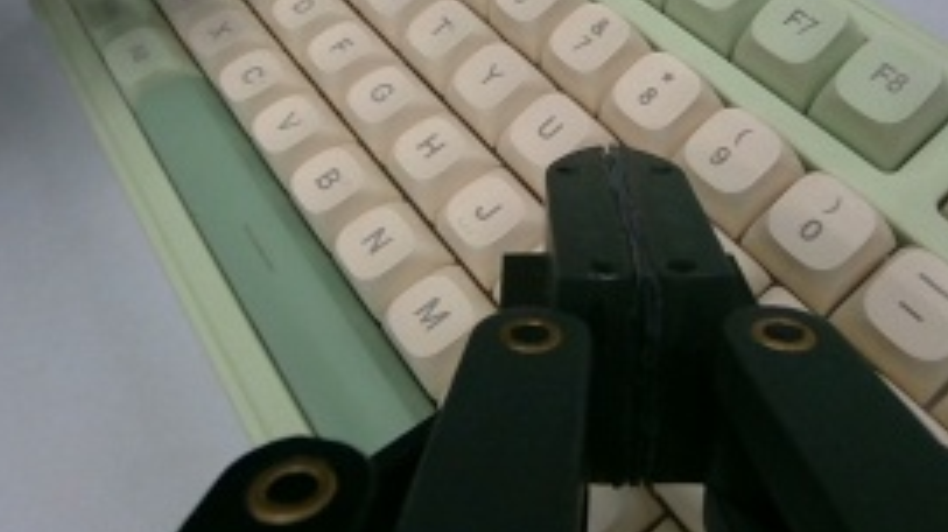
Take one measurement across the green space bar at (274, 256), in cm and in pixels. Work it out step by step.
Physical span ~ 1.7 cm
Edges: (233, 285), (310, 232)
Apparent span = sqrt((310 - 233)**2 + (285 - 232)**2) = 93 px
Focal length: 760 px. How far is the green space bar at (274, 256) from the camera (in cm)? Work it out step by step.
Distance = focal length * physical span / apparent span = 760 * 1.7 / 93 = 13.9 cm
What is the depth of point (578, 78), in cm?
14.9
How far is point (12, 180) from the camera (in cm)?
20.8
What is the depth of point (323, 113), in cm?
16.2
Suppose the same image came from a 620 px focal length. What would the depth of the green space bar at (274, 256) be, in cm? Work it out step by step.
Distance = focal length * physical span / apparent span = 620 * 1.7 / 93 = 11.3 cm
